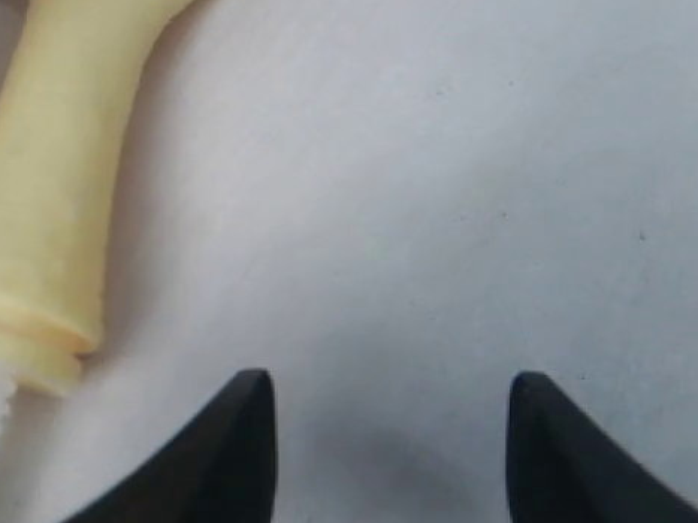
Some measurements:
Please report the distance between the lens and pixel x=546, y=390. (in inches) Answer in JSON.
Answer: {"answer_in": 4.2}
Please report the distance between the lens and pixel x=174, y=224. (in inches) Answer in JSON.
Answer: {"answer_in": 6.6}
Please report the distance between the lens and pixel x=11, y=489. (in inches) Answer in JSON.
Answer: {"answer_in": 5.9}
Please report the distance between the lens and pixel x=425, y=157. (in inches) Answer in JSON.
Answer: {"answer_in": 7.0}
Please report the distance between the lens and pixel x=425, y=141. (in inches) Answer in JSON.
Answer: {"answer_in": 7.0}
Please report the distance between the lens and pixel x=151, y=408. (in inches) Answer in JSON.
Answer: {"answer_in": 6.1}
